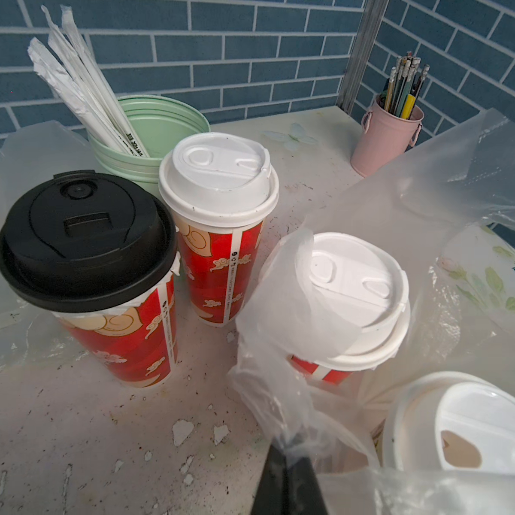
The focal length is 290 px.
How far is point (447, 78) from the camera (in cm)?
58.5
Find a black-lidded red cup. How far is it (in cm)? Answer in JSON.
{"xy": [86, 245], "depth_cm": 14.3}
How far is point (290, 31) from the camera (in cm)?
59.4
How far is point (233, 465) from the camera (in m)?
0.261
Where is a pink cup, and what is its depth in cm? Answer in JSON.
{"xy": [392, 133], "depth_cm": 51.2}
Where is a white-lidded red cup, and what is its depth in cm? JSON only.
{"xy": [217, 174], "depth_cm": 19.6}
